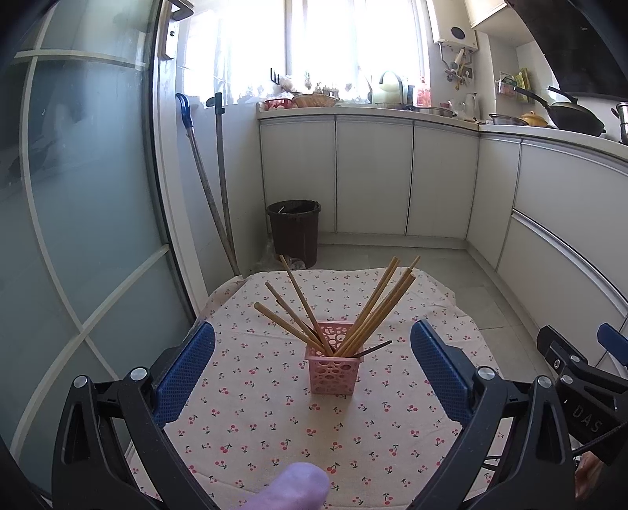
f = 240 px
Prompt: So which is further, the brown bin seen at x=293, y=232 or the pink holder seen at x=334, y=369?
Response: brown bin

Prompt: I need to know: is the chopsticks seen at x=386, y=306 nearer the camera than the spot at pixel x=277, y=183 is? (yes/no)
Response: yes

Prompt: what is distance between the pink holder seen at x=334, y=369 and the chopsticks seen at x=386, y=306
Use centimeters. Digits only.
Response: 11.2

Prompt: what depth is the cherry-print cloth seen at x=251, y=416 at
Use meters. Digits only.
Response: 0.301

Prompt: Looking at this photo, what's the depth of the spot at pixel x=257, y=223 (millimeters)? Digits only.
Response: 1228

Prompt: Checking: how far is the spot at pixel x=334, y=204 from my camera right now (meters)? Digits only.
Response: 1.286

